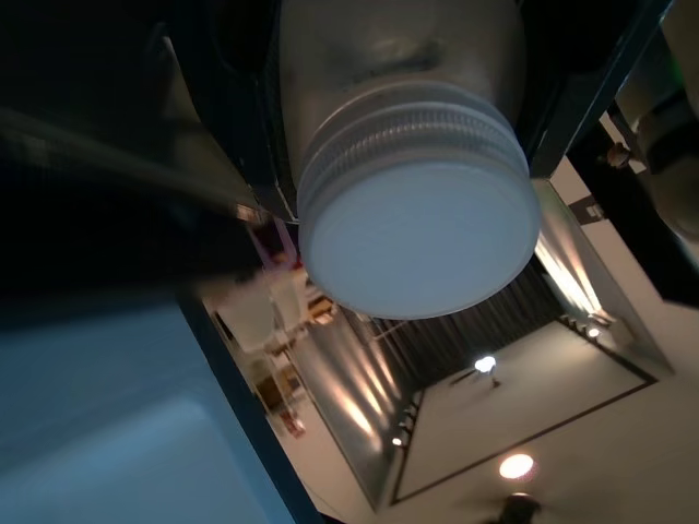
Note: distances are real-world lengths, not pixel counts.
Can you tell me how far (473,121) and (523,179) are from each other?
1.1 cm

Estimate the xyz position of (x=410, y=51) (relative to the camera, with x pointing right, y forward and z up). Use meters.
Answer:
(0.008, 0.063, 0.031)

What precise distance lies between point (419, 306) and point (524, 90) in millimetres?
39

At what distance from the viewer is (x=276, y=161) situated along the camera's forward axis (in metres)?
0.07

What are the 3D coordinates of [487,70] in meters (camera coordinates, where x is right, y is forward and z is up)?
(0.021, 0.066, 0.030)

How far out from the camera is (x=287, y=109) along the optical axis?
6.8 cm

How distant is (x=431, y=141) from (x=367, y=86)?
15mm

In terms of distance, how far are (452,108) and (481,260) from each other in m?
0.02

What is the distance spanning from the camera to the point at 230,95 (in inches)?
2.42

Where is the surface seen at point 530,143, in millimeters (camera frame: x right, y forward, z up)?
(30, 72, 21)

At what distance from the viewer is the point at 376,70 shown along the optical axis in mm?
64

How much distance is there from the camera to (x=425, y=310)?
0.243 ft

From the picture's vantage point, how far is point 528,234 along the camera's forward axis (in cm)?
6.5

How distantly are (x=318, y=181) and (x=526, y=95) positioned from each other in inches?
1.44

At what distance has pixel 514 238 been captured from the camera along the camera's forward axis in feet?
0.21

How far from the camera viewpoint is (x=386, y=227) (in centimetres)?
6.2

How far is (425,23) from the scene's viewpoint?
6.2 cm
